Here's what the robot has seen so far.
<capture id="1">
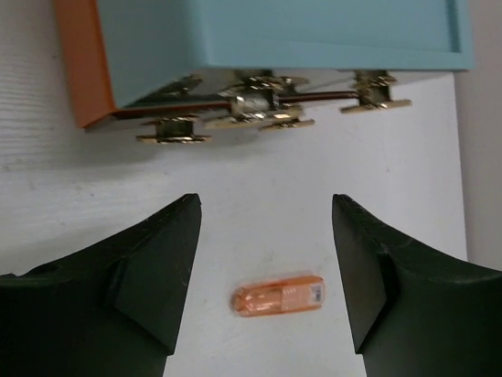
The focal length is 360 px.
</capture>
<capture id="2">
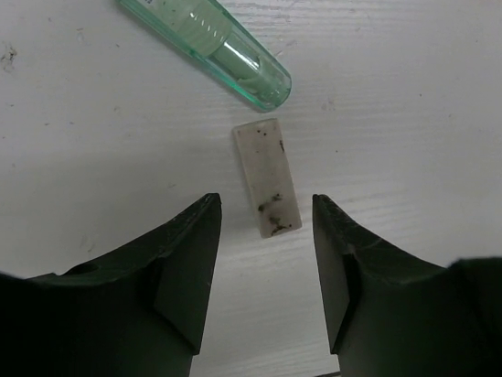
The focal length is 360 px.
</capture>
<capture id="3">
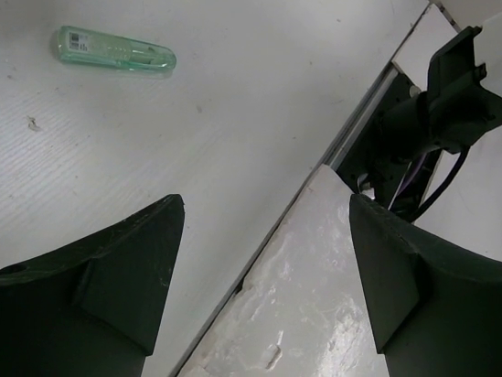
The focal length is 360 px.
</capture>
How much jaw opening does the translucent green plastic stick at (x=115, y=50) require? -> ~2.6 centimeters
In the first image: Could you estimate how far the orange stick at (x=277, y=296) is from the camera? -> ~26.9 centimeters
